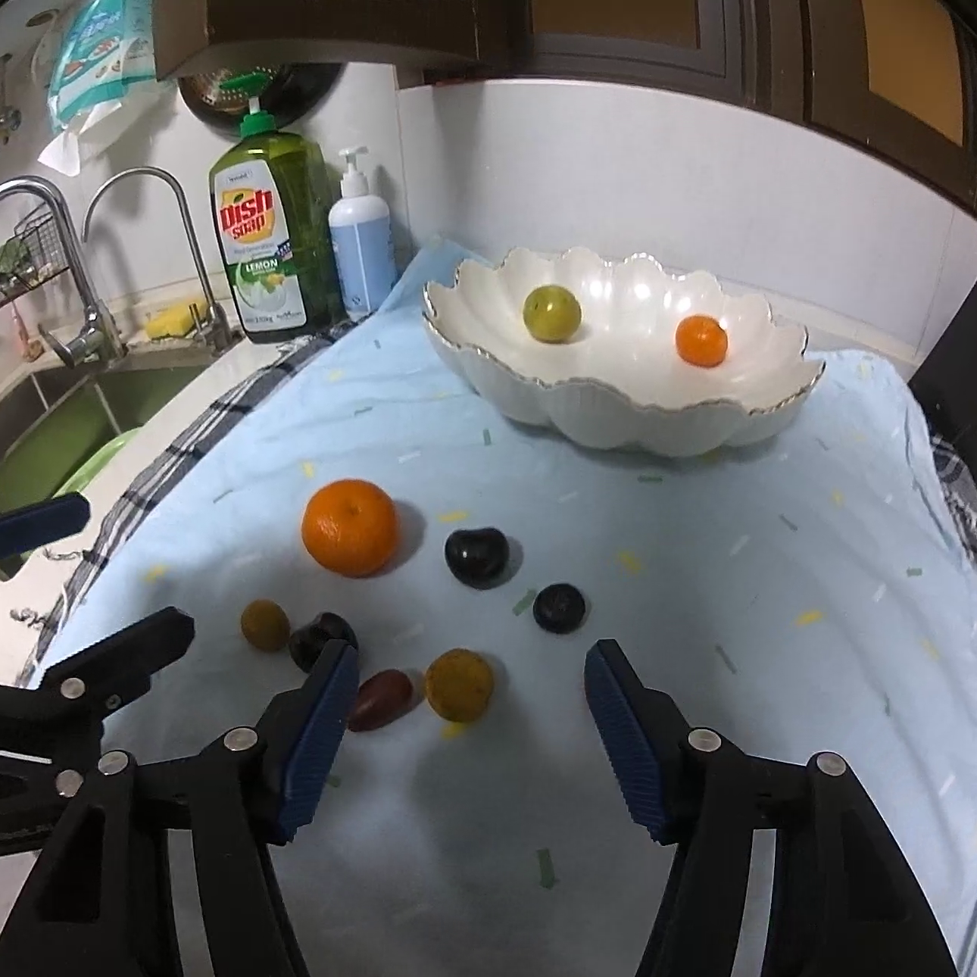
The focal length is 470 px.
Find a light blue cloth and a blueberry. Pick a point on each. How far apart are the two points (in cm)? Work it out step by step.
Light blue cloth: pixel (795, 586), depth: about 19.4 cm
Blueberry: pixel (560, 610), depth: about 18.7 cm
Difference in the image plane: about 12.8 cm
Depth difference = 19.4 - 18.7 = 0.7 cm
Distance = sqrt(difference in the image plane^2 + depth difference^2) = sqrt(12.8^2 + 0.7^2) = 12.8 cm
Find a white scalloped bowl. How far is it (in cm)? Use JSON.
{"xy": [614, 404], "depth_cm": 20.3}
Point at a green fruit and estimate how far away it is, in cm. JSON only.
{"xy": [550, 309], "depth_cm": 33.6}
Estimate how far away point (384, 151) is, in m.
0.356
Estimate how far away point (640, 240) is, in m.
0.369
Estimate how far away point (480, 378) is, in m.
0.243
